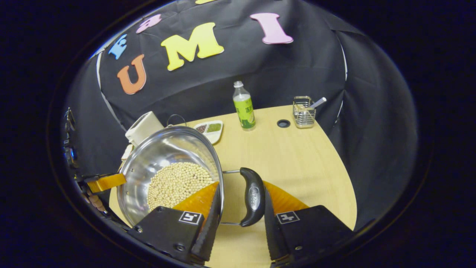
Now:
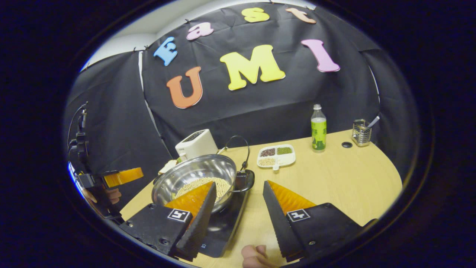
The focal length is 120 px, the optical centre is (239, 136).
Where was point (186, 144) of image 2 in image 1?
[132, 130]
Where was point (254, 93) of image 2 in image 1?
[192, 71]
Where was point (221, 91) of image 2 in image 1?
[162, 73]
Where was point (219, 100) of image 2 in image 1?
[161, 81]
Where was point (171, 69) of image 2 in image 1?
[120, 62]
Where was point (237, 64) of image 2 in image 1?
[175, 46]
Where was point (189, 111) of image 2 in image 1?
[137, 95]
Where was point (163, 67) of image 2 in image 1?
[114, 61]
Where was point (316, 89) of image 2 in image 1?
[258, 61]
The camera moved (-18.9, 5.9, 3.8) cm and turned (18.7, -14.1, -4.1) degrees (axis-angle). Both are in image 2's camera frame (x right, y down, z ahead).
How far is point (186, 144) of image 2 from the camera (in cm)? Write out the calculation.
Match in image 1: (132, 130)
Lens distortion: too large to triangulate
Depth: about 49.2 cm
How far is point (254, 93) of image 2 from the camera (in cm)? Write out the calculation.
Match in image 1: (192, 71)
Lens distortion: too large to triangulate
Depth: about 68.4 cm
